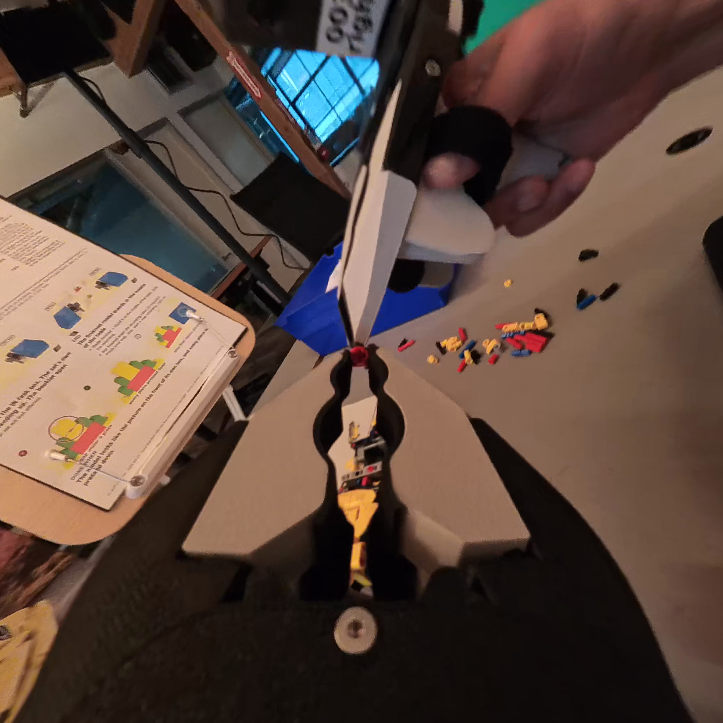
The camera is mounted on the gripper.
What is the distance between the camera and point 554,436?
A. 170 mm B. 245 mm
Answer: B.
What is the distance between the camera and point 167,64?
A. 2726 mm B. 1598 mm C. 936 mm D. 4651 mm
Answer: D.
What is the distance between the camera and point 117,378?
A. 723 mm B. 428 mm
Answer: B.
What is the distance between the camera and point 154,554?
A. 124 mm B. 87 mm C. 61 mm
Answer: C.
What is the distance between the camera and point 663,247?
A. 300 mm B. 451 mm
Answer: A.
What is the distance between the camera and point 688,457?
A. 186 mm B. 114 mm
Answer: A.
